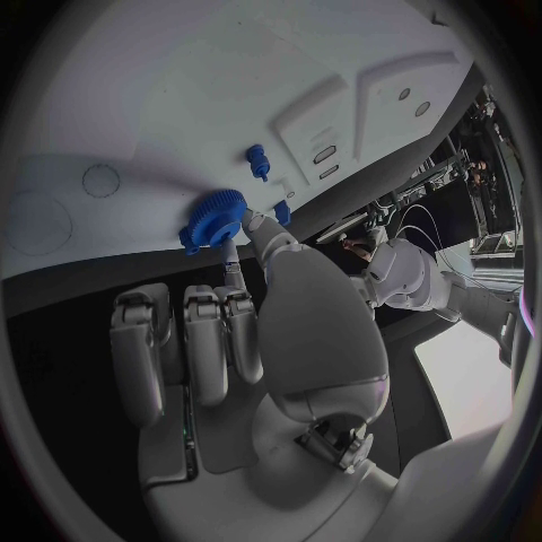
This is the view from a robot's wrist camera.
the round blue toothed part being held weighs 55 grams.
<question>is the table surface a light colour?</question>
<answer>yes, it's whitish</answer>
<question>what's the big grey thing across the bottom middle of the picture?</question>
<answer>it's a robot hand with jointed grey fingers.</answer>
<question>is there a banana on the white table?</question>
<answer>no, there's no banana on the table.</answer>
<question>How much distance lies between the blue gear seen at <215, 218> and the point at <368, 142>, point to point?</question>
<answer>16.5 cm</answer>
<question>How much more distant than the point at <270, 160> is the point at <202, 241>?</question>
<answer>3.1 cm</answer>
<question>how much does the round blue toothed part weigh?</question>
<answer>55 grams</answer>
